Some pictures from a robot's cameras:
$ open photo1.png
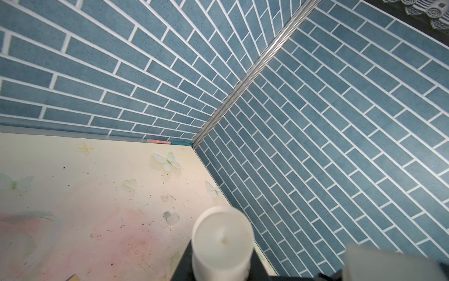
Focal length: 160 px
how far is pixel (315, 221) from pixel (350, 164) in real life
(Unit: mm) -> I'd say 231 mm.
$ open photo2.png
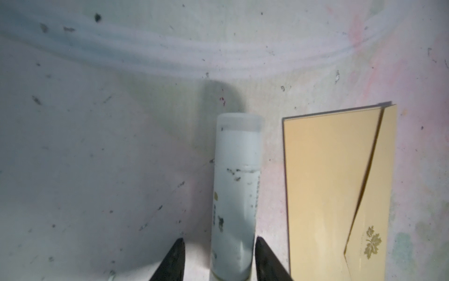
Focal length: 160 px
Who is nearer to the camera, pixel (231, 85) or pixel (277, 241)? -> Closer: pixel (231, 85)
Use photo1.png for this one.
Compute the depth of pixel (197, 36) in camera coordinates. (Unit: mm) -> The camera is 439 mm from pixel (197, 36).
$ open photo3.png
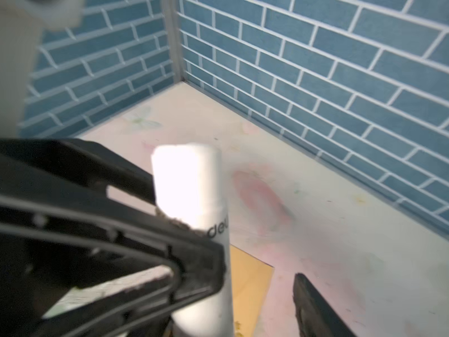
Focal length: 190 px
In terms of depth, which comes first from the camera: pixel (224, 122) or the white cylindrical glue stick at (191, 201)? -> The white cylindrical glue stick at (191, 201) is closer.
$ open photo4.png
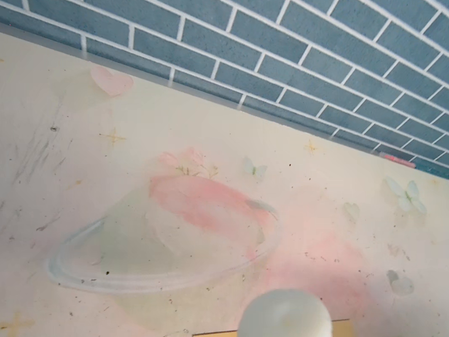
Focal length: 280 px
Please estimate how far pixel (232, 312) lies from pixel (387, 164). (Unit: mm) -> About 484 mm.
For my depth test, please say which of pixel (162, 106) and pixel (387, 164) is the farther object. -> That would be pixel (387, 164).
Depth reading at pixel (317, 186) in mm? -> Its depth is about 480 mm.
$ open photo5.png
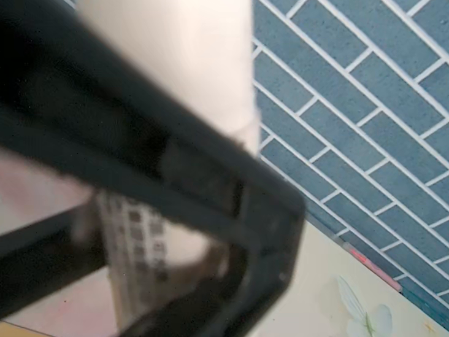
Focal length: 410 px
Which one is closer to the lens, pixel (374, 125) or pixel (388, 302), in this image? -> That's pixel (374, 125).
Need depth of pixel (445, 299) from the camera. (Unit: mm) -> Maybe 694 mm.
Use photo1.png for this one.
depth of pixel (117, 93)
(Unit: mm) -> About 424 mm.
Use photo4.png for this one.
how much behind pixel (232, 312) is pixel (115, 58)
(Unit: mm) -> Pixel (115, 58) is 193 mm farther back.
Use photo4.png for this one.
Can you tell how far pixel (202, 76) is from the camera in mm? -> 528 mm, roughly.
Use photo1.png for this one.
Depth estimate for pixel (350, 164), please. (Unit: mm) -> That's 556 mm.
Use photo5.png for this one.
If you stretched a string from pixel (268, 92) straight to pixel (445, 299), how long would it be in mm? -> Close to 434 mm.
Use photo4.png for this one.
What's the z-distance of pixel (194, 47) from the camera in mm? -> Pixel (194, 47) sits about 490 mm away.
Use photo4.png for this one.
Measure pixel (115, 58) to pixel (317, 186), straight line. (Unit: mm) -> Somewhere around 378 mm.
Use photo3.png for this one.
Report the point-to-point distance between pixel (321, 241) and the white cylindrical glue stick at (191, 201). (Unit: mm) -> I'd say 402 mm.
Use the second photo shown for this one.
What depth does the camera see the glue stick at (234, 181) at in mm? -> Looks like 77 mm.
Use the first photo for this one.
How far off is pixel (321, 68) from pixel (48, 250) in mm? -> approx 870 mm
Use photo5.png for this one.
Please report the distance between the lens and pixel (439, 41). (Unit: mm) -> 451 mm or so.
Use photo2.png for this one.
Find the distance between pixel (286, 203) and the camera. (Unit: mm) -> The camera is 116 mm from pixel (286, 203).
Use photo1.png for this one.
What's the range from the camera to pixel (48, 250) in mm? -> Maybe 248 mm.
